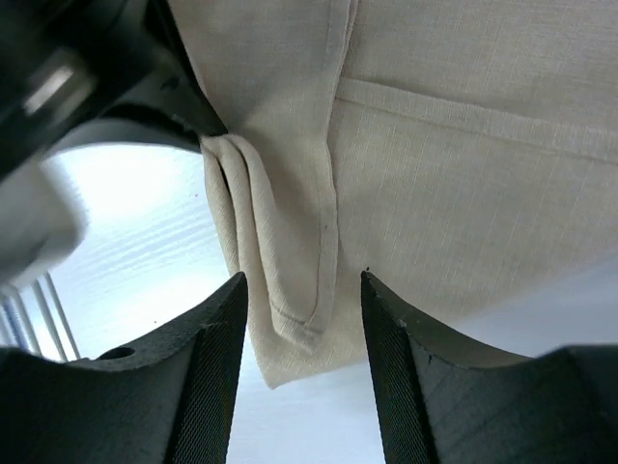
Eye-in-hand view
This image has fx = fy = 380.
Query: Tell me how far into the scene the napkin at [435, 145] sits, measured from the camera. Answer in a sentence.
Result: The distance between the lens and the napkin at [435, 145] is 169 millimeters.
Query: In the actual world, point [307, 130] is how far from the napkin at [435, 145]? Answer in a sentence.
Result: As the crow flies, point [307, 130] to the napkin at [435, 145] is 62 millimeters.
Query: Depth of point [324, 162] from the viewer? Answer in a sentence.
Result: Point [324, 162] lies at roughly 188 millimeters from the camera.
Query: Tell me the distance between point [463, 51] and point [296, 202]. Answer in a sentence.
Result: distance from point [463, 51] to point [296, 202] is roughly 101 millimeters
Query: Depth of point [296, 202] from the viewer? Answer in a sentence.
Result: From where the picture was taken, point [296, 202] is about 197 millimeters away.
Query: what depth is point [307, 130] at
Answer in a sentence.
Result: The distance between the lens and point [307, 130] is 190 millimeters.
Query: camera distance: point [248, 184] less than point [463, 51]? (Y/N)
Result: N
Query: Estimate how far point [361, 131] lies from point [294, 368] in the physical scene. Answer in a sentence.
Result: A straight line from point [294, 368] to point [361, 131] would be 123 millimeters long.
